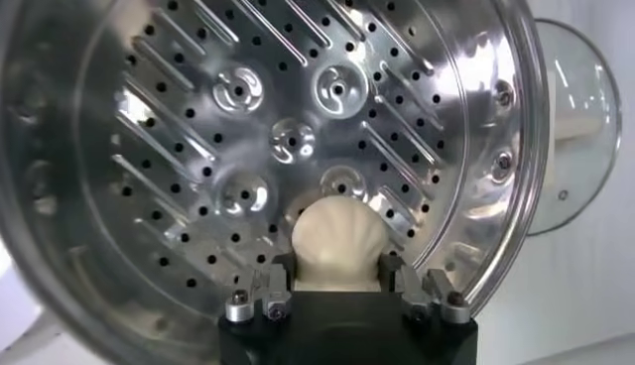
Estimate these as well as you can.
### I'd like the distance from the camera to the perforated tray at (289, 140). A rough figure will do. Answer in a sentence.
In camera coordinates, the perforated tray at (289, 140) has a depth of 23 cm.

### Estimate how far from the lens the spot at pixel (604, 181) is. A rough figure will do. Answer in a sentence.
The estimated depth of the spot at pixel (604, 181) from the camera is 47 cm.

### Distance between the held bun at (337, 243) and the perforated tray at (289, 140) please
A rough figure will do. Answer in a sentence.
As the crow flies, the held bun at (337, 243) to the perforated tray at (289, 140) is 8 cm.

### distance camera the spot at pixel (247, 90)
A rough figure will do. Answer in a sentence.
From where the picture was taken, the spot at pixel (247, 90) is about 22 cm away.

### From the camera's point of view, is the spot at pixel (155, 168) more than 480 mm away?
No.

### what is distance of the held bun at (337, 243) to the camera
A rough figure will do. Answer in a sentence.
In camera coordinates, the held bun at (337, 243) has a depth of 23 cm.

